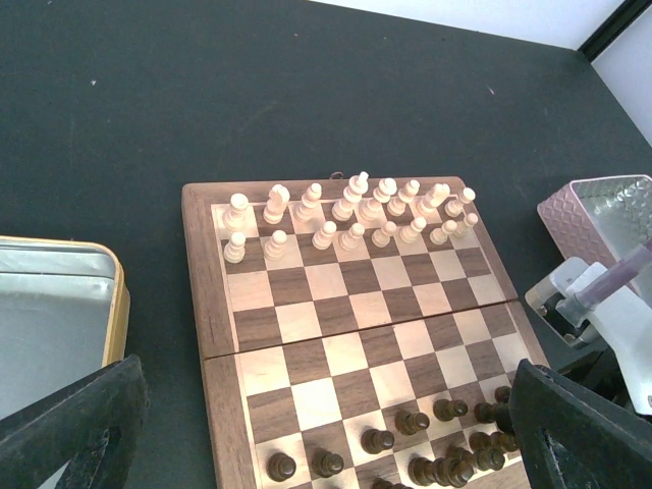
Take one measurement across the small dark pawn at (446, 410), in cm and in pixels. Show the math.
Physical span ≈ 2.4 cm
Edges: (433, 410), (467, 410)
Span in pixels = 467 - 433 = 34 px
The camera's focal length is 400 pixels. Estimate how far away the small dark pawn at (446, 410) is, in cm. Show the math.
Distance from the camera = focal length · physical span / span in pixels = 400 · 2.4 / 34 = 28.2 cm
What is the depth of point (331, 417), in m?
0.273
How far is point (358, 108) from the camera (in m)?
0.473
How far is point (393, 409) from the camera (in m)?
0.290
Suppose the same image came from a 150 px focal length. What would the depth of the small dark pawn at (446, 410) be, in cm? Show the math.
Distance from the camera = focal length · physical span / span in pixels = 150 · 2.4 / 34 = 10.6 cm
